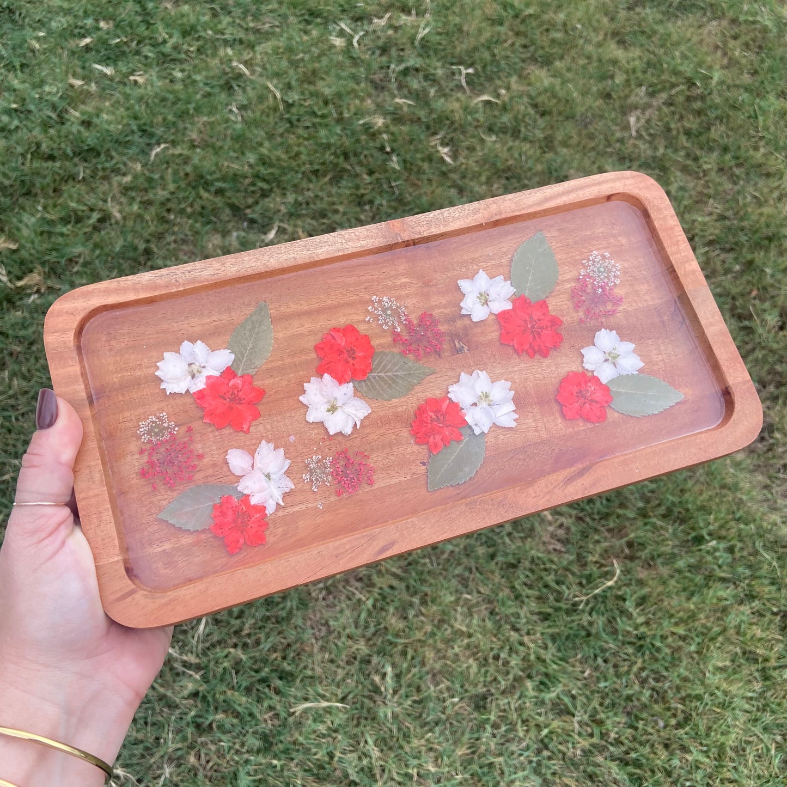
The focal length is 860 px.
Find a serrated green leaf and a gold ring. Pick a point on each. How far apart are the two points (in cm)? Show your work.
Serrated green leaf: pixel (196, 506), depth ≈ 35.5 cm
Gold ring: pixel (38, 504), depth ≈ 34.2 cm
Offset in the image plane ≈ 6.0 cm
Depth offset = 35.5 − 34.2 = 1.3 cm
Total distance = √(offset in the image plane² + depth offset²) = √(6.0² + 1.3²) = 6.1 cm
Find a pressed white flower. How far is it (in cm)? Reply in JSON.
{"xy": [191, 367], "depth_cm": 36.8}
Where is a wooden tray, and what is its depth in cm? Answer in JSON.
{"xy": [341, 293], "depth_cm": 38.1}
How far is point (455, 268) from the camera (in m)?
0.388
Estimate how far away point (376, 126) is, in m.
0.490
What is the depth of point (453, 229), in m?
0.386
